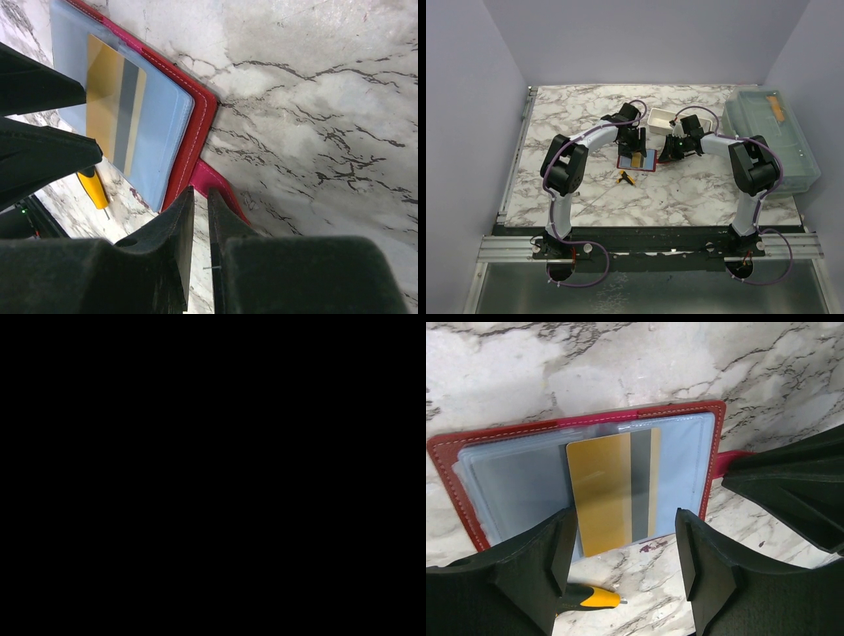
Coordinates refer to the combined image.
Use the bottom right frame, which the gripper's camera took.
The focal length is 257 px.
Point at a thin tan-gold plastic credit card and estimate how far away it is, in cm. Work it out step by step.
Position in the image: (612, 492)
Edge pixels: (574, 499), (657, 487)
Apparent size = √((657 - 574)² + (499 - 487)²) = 84 px
Real size ≈ 5.4 cm
Distance = focal length × real size / apparent size = 257 × 5.4 / 84 = 16.5 cm
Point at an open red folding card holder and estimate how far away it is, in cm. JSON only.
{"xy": [511, 486], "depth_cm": 12.9}
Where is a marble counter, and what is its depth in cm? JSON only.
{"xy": [622, 362], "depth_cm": 12.8}
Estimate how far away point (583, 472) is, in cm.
14.0
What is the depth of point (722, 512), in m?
0.227
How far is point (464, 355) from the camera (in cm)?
10.4
